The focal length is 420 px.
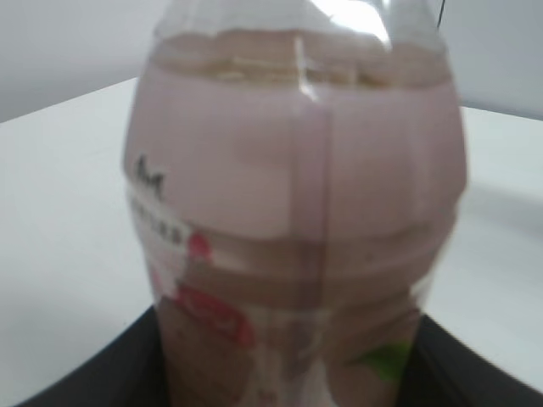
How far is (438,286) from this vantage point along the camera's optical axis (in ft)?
0.831

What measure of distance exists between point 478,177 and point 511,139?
0.276 feet

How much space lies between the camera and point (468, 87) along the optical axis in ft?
1.529

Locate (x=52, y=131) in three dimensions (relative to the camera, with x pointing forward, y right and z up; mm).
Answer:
(404, -213, 59)

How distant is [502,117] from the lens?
438 mm

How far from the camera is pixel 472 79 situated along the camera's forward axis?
460 mm

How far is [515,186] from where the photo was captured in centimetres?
33.4

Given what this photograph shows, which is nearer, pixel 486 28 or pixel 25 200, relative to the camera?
pixel 25 200

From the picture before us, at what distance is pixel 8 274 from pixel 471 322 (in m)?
0.269

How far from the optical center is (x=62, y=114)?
1.427 feet

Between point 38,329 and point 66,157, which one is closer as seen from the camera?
point 38,329

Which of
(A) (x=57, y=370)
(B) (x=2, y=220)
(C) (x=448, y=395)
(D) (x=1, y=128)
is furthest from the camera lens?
(D) (x=1, y=128)

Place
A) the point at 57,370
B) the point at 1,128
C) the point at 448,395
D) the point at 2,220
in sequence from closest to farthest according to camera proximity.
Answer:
the point at 448,395 < the point at 57,370 < the point at 2,220 < the point at 1,128

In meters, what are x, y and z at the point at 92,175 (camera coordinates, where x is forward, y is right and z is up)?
(0.343, -0.149, 0.014)

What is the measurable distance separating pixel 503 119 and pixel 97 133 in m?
0.407

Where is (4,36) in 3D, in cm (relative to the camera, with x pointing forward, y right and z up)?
(43.5, -27.9, 16.1)

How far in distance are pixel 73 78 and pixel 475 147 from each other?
1.481ft

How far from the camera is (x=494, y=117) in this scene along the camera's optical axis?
43.8 centimetres

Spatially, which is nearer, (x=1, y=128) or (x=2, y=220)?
(x=2, y=220)

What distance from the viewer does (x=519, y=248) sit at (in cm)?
27.6

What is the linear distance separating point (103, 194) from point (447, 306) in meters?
0.253

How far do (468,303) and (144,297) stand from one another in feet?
0.611

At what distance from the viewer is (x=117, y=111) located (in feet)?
1.464
